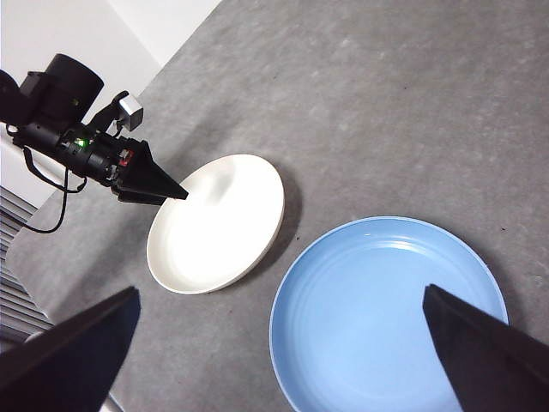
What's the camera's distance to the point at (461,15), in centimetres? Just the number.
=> 52.6
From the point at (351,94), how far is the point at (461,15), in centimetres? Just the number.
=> 18.2
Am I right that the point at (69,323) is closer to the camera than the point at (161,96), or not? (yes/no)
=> Yes.
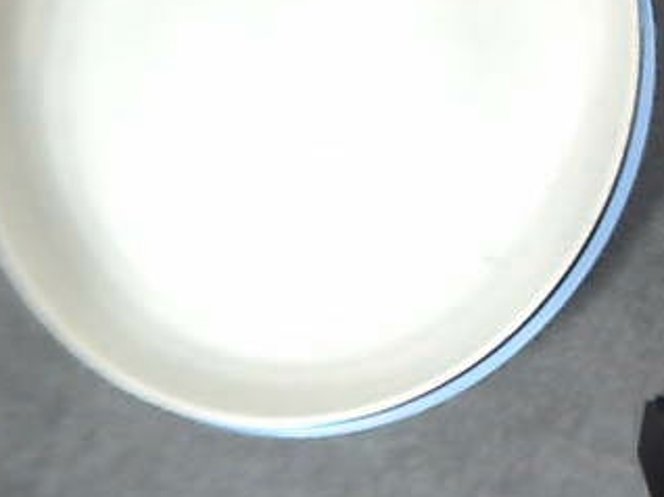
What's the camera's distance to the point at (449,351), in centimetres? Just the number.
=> 25.9
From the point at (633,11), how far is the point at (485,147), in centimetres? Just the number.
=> 5.5
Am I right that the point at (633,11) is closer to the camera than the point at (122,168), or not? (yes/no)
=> Yes.
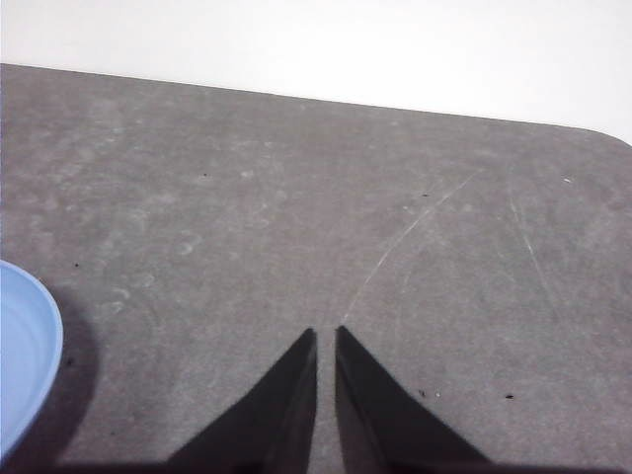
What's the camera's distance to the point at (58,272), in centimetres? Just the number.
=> 30.3
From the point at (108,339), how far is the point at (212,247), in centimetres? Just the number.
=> 10.7
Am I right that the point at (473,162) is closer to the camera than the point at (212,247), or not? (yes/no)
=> No.
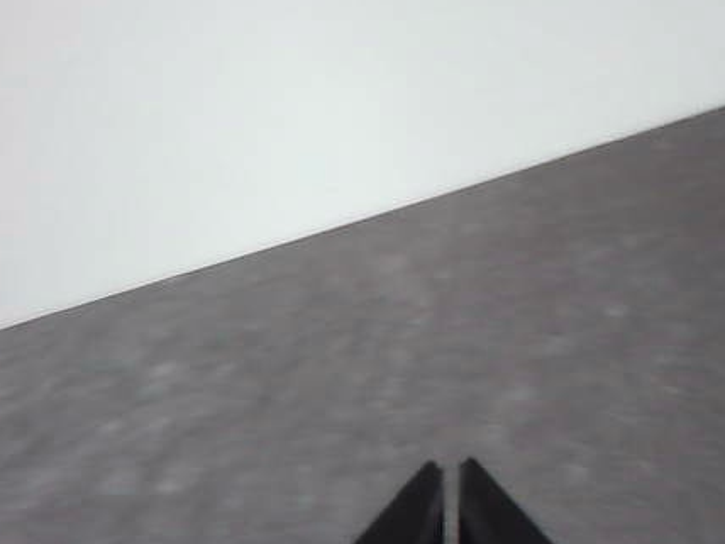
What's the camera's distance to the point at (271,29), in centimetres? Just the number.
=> 72.5
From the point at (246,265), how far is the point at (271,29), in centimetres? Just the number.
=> 24.4
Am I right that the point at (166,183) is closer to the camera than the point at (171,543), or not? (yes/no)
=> No.
